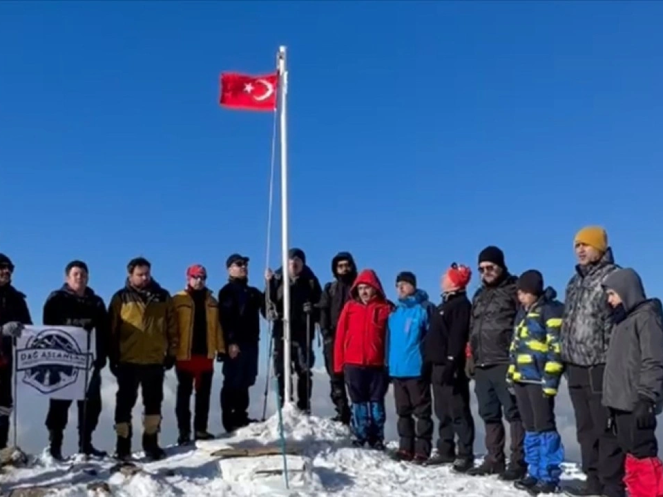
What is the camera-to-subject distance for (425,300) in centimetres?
1080

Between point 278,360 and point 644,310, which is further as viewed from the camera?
point 278,360

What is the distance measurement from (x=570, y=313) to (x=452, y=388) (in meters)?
2.08

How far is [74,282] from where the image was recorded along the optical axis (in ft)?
31.5

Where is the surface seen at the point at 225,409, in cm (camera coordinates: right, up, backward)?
(-147, -224, -1141)

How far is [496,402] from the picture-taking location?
31.3 ft

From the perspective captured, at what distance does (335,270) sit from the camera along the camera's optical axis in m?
12.0

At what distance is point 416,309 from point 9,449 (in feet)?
17.0

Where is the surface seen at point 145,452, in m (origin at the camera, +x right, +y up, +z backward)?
(-2.25, -2.47, -9.91)

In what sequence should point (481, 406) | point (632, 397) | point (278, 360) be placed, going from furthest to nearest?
point (278, 360)
point (481, 406)
point (632, 397)

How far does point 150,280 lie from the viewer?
992cm

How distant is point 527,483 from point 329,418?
3.34 meters

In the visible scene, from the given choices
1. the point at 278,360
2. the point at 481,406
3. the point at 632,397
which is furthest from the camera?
the point at 278,360

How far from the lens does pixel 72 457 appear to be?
31.3 feet

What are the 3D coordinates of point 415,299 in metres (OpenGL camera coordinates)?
(1.08, -0.66, -10.78)

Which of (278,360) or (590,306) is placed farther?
(278,360)

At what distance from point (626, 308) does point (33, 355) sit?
20.0ft

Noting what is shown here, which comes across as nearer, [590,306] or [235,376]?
[590,306]

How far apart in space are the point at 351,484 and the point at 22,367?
3.81m

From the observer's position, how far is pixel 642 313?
759cm

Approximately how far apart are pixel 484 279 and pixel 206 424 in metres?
4.17

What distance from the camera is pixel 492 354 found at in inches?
368

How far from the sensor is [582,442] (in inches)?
336
